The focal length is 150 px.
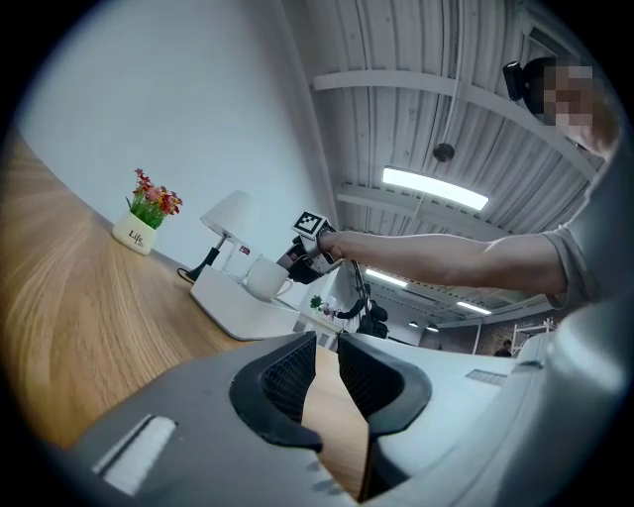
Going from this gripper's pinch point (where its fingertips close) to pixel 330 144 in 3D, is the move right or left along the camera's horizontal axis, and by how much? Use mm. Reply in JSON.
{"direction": "right", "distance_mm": 138}

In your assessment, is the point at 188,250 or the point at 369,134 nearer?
the point at 188,250

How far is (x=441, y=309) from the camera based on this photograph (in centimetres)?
375.1

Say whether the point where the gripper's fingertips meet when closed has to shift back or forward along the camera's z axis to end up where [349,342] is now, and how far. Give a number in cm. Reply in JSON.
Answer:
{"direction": "back", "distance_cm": 2.4}

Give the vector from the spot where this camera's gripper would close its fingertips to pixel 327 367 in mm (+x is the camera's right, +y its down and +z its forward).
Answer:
(12, 237, 212)

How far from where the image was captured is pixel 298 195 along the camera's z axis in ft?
5.864

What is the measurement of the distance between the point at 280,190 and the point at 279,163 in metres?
0.278

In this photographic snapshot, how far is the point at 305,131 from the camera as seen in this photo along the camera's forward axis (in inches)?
56.83

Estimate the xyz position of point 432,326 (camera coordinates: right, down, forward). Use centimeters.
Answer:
(356.7, 232.4, 378.7)

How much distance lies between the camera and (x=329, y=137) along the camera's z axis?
66.21 inches

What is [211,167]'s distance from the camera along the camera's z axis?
0.819 meters

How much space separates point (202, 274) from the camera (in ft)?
0.969

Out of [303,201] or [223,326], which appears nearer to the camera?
[223,326]

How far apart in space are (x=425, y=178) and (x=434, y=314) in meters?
4.499

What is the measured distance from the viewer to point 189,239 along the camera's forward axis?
84.7cm

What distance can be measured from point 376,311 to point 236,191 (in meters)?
1.736

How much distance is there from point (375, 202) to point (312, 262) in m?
2.171

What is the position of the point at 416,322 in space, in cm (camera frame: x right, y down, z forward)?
(296.8, 212.8, 386.9)

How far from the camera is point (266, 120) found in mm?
1001

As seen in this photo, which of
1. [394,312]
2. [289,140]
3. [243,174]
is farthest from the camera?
[394,312]

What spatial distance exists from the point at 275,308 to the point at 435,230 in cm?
295.8

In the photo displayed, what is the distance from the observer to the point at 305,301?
9.255 feet

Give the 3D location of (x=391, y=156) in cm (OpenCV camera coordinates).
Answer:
(96.5, -129.0, 168.4)

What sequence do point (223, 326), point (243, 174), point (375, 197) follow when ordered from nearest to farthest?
point (223, 326) → point (243, 174) → point (375, 197)

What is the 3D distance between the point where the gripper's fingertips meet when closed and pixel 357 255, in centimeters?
22.0

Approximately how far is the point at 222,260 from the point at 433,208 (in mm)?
2678
